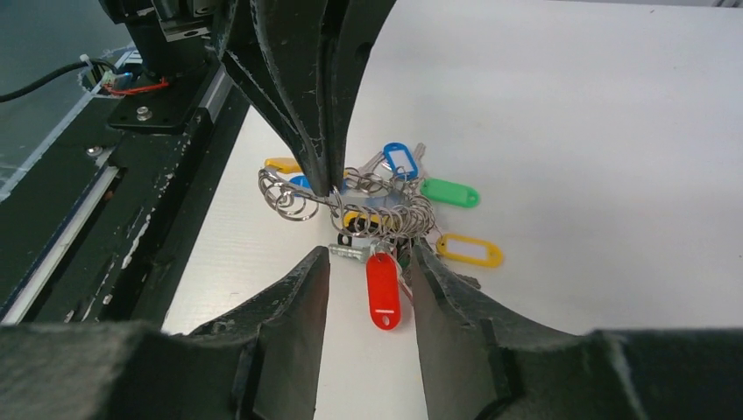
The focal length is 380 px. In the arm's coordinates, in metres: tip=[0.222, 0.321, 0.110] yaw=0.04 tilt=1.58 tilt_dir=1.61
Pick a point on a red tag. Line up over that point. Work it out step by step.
Red tag: pixel (385, 312)
Where the gripper would land: (372, 348)
Error right in the picture ≈ 0.009 m
Error up in the picture ≈ 0.018 m
Picture right, in the arm's axes = (cos(yaw), sin(yaw)) = (cos(0.04), sin(0.04)) = (0.999, 0.040)
Picture up, in the arm's axes = (-sin(yaw), cos(yaw)) = (-0.040, 0.999)
Move = error right × picture right + error up × picture up = 0.009 × (0.999, 0.040) + 0.018 × (-0.040, 0.999) = (0.008, 0.018) m
Target = tip + move = (0.222, 0.321) + (0.008, 0.018) = (0.230, 0.339) m
Distance to move = √(0.008² + 0.018²) = 0.01970 m
Lined up before the move (within 0.02 m)? 0.01970 < 0.02, so yes
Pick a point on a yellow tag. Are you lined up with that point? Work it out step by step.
Yellow tag: pixel (468, 249)
Where the gripper would land: (372, 348)
Error right in the picture ≈ 0.071 m
Error up in the picture ≈ 0.073 m
Picture right, in the arm's axes = (cos(yaw), sin(yaw)) = (cos(0.04), sin(0.04)) = (0.999, 0.040)
Picture up, in the arm's axes = (-sin(yaw), cos(yaw)) = (-0.040, 0.999)
Move = error right × picture right + error up × picture up = 0.071 × (0.999, 0.040) + 0.073 × (-0.040, 0.999) = (0.068, 0.076) m
Target = tip + move = (0.222, 0.321) + (0.068, 0.076) = (0.290, 0.397) m
Distance to move = √(0.068² + 0.076²) = 0.102 m
Lined up (within 0.02 m)? 0.102 ≥ 0.02, so no
